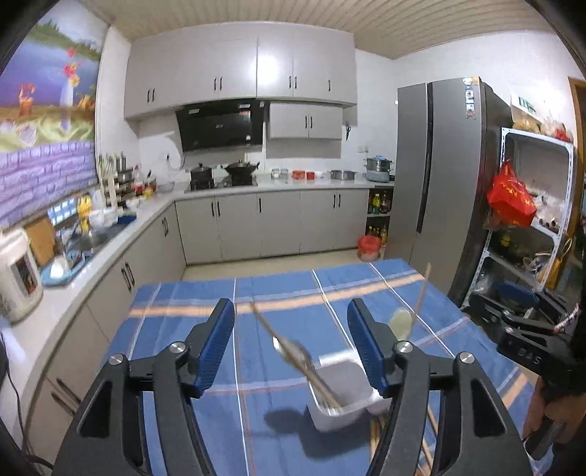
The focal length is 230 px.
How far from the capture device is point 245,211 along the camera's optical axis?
6.797 feet

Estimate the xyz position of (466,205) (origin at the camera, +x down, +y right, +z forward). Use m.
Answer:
(-0.247, 1.126, 1.122)

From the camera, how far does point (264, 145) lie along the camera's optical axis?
2350 mm

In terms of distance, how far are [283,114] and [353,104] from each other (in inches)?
31.08

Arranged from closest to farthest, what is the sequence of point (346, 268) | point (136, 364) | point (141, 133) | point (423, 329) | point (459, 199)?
point (136, 364)
point (423, 329)
point (346, 268)
point (459, 199)
point (141, 133)

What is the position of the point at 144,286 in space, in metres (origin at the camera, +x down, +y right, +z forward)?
(0.121, -0.427, 0.541)

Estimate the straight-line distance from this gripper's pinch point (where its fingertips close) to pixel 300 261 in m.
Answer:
2.17

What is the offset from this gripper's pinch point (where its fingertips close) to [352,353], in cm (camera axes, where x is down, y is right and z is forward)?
(11.0, 7.9, 13.4)

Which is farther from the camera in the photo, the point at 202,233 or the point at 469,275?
the point at 202,233

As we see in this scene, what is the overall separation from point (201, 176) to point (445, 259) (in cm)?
227.3

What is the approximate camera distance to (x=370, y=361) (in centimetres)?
7.5

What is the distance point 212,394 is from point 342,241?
2.29m

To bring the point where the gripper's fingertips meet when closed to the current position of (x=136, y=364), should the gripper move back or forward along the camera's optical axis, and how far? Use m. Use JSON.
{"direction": "back", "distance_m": 0.067}

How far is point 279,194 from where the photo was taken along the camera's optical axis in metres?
2.08

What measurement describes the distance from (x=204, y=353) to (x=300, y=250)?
230.7 cm

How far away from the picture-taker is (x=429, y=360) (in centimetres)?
6.4

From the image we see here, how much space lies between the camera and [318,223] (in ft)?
7.53

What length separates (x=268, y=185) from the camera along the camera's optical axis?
2154mm

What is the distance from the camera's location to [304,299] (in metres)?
0.52

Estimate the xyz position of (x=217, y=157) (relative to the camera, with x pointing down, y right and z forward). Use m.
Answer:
(-0.959, -0.831, 2.284)

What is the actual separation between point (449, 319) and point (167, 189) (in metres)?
2.49

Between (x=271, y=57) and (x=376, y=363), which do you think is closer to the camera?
(x=376, y=363)

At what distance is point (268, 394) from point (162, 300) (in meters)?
0.36

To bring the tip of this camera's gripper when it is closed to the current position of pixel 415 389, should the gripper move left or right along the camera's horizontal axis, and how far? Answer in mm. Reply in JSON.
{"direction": "right", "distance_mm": 39}

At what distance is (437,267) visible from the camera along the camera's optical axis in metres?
1.45

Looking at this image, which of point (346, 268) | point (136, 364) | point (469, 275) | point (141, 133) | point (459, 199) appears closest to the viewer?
point (136, 364)
